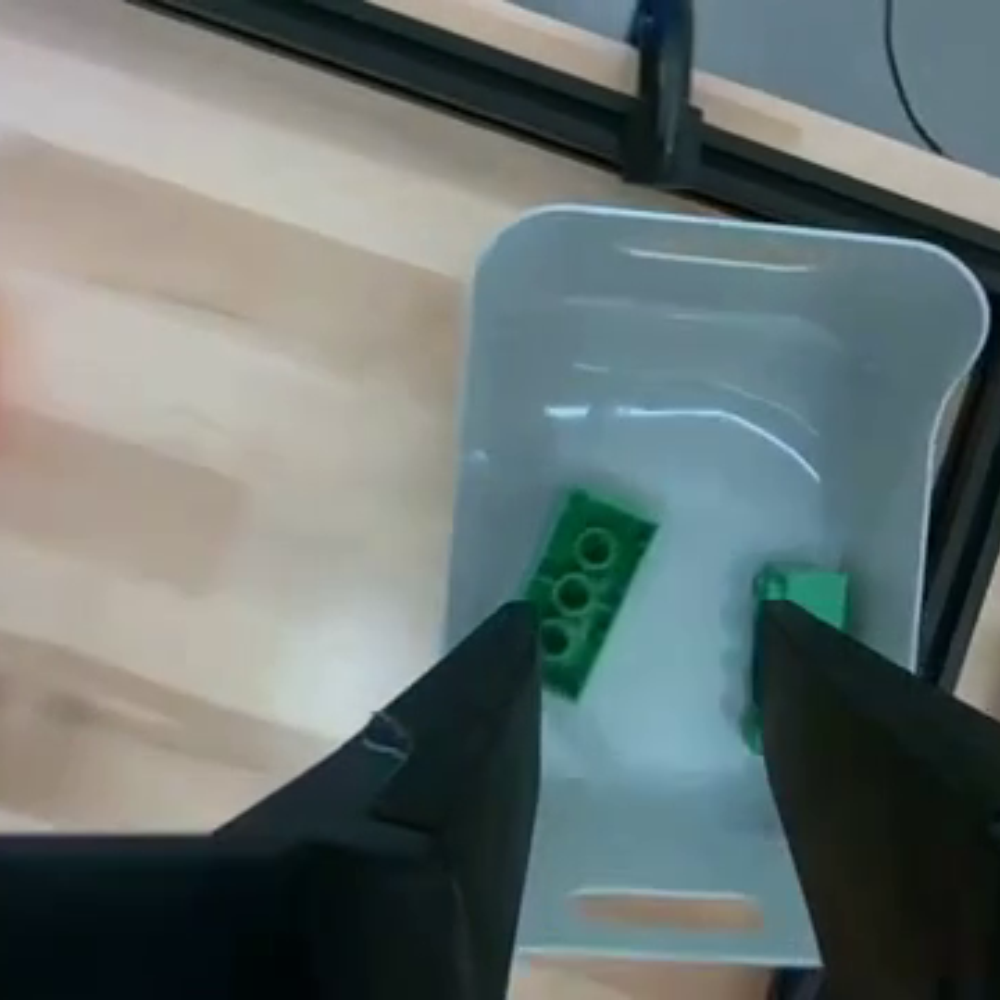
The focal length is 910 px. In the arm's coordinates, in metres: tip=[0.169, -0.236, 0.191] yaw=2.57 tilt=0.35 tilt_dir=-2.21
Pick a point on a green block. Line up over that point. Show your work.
Green block: pixel (601, 537)
Spot straight below the gripper: (602, 548)
Gap right in the picture ~ 0.000 m
Gap up in the picture ~ 0.004 m
Picture right, in the arm's axes = (cos(yaw), sin(yaw)) = (cos(2.57), sin(2.57)) = (-0.841, 0.541)
Picture up, in the arm's axes = (-sin(yaw), cos(yaw)) = (-0.541, -0.841)
Move = gap right * picture right + gap up * picture up = 0.000 * (-0.841, 0.541) + 0.004 * (-0.541, -0.841) = (-0.002, -0.003) m
Target = tip + move = (0.169, -0.236) + (-0.002, -0.003) = (0.167, -0.239) m
Length of the move = sqrt((-0.002)**2 + (-0.003)**2) = 0.004 m
Lined up to begin with (within 0.02 m)? 0.004 < 0.02, so yes
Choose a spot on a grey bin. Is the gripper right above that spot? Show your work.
Grey bin: pixel (718, 365)
Spot straight below the gripper: (602, 548)
Gap right in the picture ~ 0.039 m
Gap up in the picture ~ 0.061 m
Picture right, in the arm's axes = (cos(yaw), sin(yaw)) = (cos(2.57), sin(2.57)) = (-0.841, 0.541)
Picture up, in the arm's axes = (-sin(yaw), cos(yaw)) = (-0.541, -0.841)
Move = gap right * picture right + gap up * picture up = 0.039 * (-0.841, 0.541) + 0.061 * (-0.541, -0.841) = (-0.066, -0.030) m
Target = tip + move = (0.169, -0.236) + (-0.066, -0.030) = (0.103, -0.266) m
Length of the move = sqrt((-0.066)**2 + (-0.030)**2) = 0.072 m
Lined up (within 0.02 m)? 0.072 >= 0.02, so no
